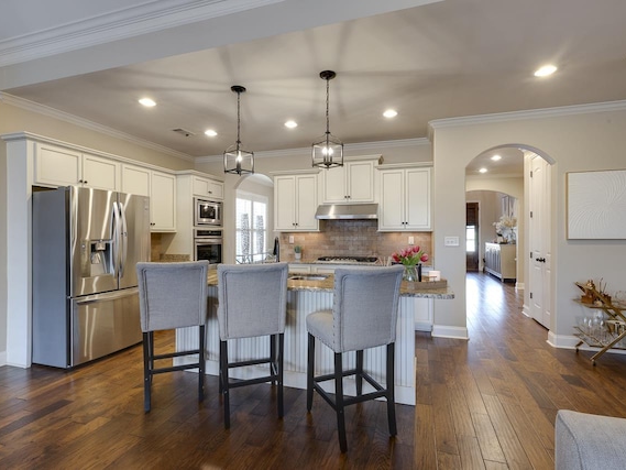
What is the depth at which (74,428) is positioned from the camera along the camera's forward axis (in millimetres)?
2218

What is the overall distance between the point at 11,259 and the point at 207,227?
97.5 inches

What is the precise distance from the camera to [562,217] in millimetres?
3636

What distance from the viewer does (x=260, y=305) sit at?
7.54ft

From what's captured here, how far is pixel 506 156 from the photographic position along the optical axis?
5782 millimetres

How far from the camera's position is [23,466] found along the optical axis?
186 cm

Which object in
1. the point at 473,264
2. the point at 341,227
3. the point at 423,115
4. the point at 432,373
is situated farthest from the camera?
the point at 473,264

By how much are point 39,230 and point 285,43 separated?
9.75 feet

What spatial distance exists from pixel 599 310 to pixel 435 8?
11.8 ft

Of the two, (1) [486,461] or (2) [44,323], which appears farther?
(2) [44,323]

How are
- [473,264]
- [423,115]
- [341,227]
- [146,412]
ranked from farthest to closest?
[473,264], [341,227], [423,115], [146,412]

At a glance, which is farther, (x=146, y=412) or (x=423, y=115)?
(x=423, y=115)

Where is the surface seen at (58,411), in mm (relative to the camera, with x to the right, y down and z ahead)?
(-1846, 1282, 2443)

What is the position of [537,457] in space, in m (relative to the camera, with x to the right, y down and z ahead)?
(1.29, 1.28, 1.85)

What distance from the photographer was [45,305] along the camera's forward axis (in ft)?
10.8

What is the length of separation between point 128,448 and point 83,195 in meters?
2.41

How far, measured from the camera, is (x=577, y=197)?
3.53 metres

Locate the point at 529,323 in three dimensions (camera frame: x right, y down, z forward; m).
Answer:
(3.11, 1.26, 4.60)

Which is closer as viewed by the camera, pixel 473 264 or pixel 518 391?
pixel 518 391

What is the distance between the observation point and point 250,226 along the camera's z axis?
853 centimetres

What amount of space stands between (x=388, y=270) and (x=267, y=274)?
2.72ft

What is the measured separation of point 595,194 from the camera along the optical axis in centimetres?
347

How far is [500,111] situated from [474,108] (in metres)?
0.36
